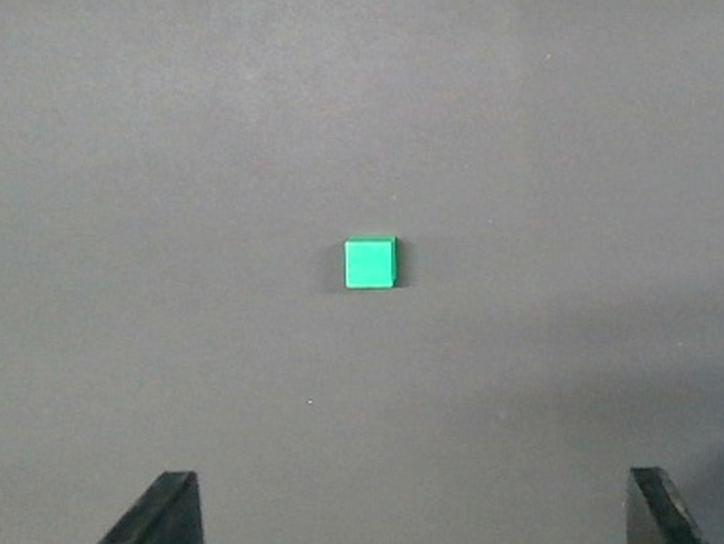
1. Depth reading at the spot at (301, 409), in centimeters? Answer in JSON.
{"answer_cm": 62.4}
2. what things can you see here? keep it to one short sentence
there's a small green cube on a plain grey surface, with two dark gripper fingers at the bottom edge.
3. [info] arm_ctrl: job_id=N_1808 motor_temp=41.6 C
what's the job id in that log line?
it's N_1808
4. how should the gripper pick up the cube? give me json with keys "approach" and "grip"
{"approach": "center over the cube and come straight down", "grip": "close gently on two opposite sides"}
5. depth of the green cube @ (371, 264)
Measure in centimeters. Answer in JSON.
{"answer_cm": 57.5}
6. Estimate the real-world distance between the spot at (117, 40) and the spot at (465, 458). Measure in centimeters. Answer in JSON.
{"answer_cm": 43.8}
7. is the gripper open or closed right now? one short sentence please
the gripper is open, with its two fingers spread well apart.
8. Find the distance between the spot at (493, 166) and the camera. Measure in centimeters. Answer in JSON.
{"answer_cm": 57.0}
